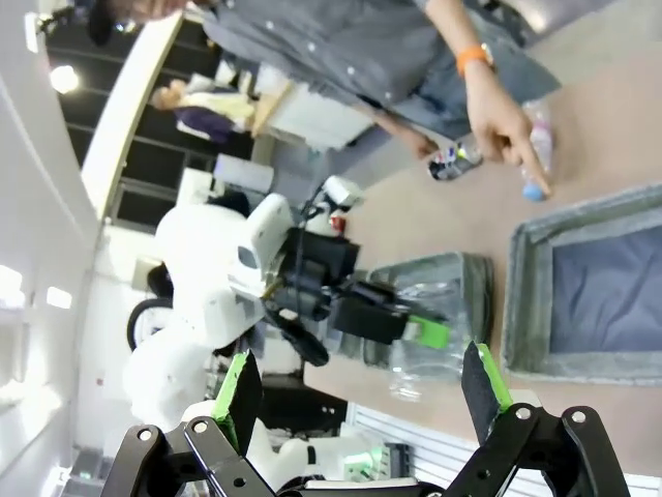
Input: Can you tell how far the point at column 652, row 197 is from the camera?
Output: About 12.9 inches
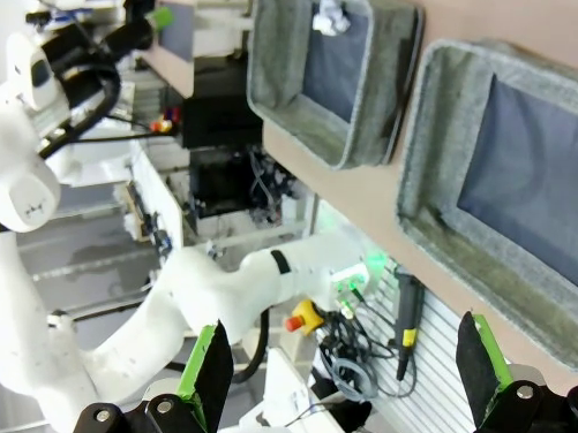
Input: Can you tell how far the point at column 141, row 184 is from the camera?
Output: About 100.1 inches
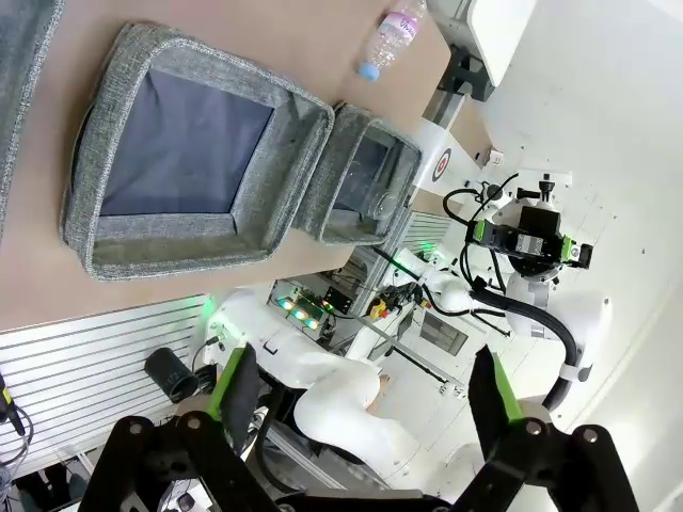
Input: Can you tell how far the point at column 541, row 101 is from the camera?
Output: About 116.5 inches
